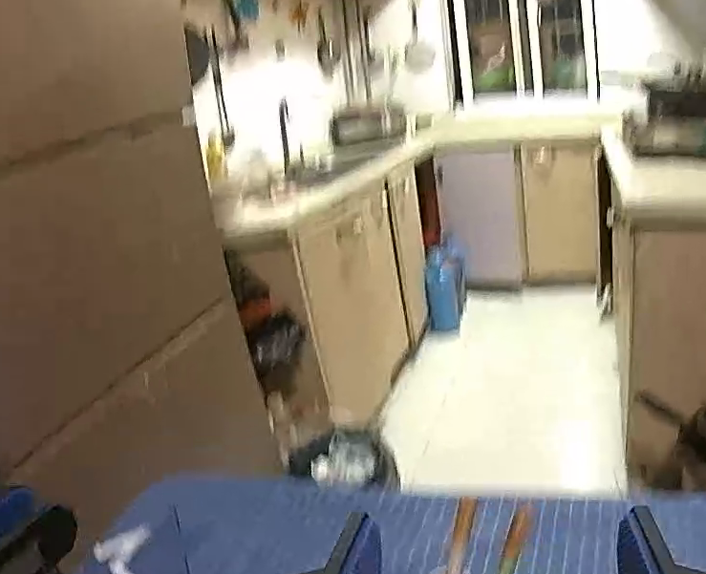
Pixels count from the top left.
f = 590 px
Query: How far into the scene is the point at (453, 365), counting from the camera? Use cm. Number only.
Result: 229
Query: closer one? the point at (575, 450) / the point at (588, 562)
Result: point at (588, 562)
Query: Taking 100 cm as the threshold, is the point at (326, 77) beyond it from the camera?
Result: Yes.
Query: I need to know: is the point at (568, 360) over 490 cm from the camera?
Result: No.
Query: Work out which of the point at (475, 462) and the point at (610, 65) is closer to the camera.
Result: point at (475, 462)
